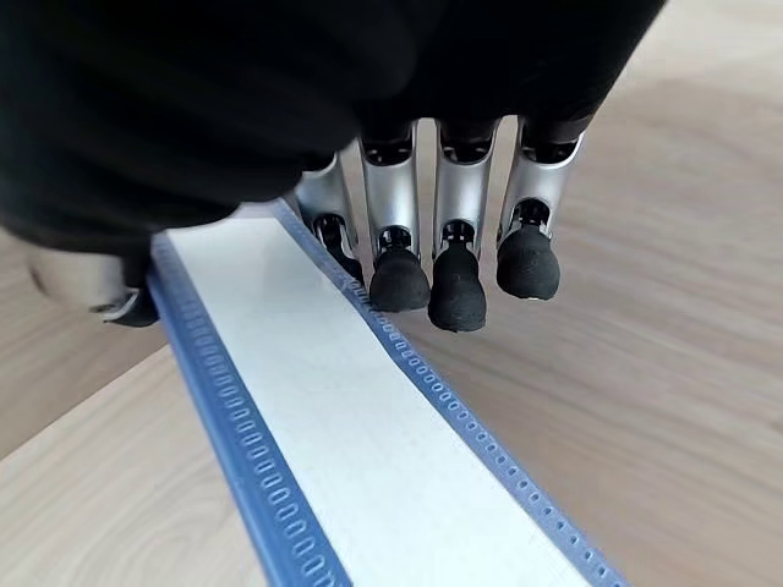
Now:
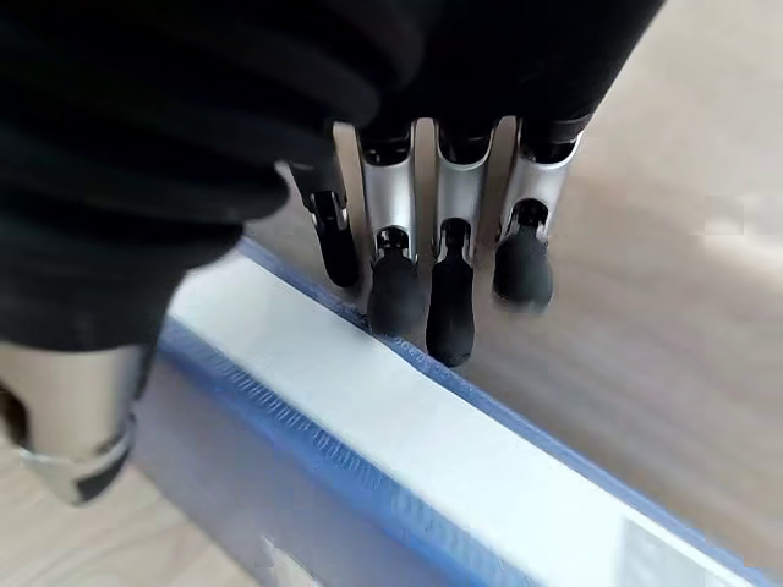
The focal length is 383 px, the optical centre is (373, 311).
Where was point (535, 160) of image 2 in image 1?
on the gripper
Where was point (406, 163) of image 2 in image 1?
on the gripper
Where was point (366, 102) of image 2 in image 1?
on the gripper
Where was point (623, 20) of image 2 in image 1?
on the gripper
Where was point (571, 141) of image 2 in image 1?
on the gripper
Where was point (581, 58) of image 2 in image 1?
on the gripper
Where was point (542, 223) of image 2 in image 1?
on the gripper
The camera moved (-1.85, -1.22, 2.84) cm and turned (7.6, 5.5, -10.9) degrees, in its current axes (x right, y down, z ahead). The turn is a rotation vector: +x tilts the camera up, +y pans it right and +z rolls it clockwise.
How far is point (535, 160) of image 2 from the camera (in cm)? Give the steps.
Match in image 1: it moves with the camera, so can't triangulate
Depth ≈ 10.4 cm
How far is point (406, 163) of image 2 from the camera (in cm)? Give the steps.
Match in image 1: it moves with the camera, so can't triangulate
Depth ≈ 10.7 cm
